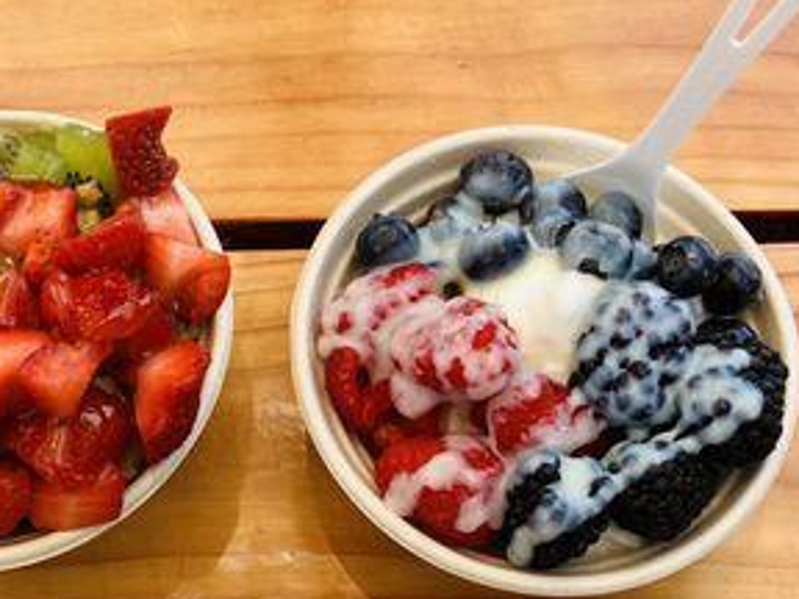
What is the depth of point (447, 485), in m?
0.280
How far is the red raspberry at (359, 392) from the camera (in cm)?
29.5
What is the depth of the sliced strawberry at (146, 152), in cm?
30.1
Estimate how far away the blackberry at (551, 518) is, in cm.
27.2
